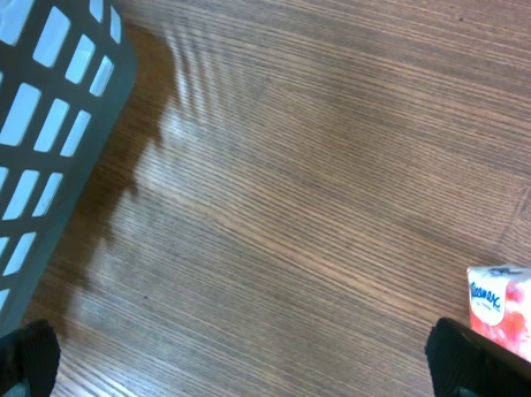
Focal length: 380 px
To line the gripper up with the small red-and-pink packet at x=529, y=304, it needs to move 13 cm to the right.
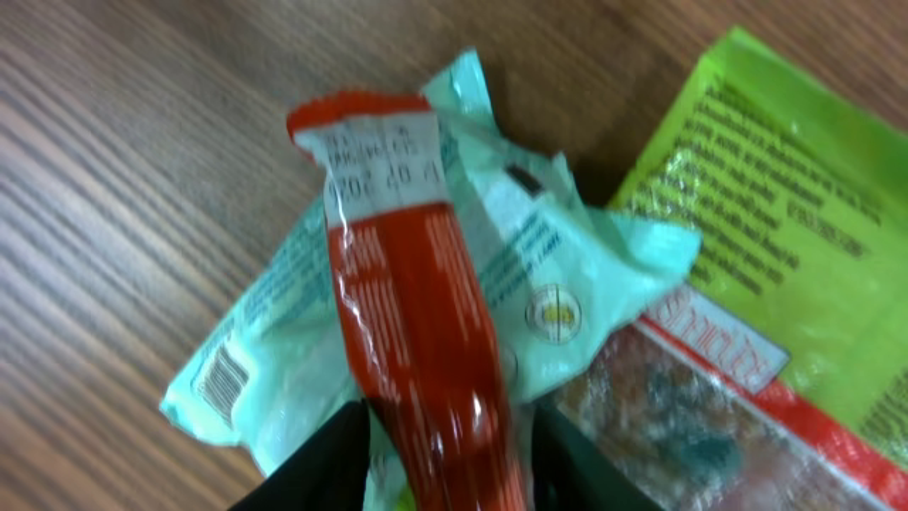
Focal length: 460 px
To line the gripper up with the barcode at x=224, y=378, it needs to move 5 cm to the left.
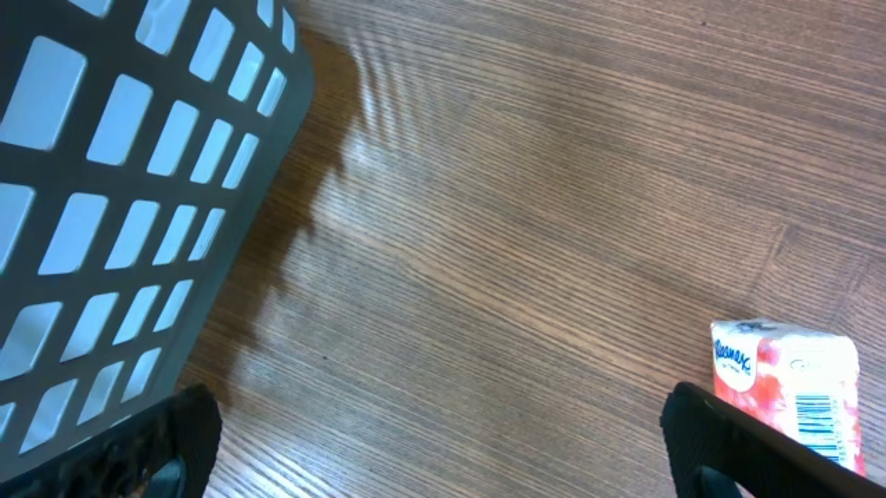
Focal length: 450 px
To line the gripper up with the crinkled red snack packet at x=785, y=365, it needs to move 13 cm to the right.
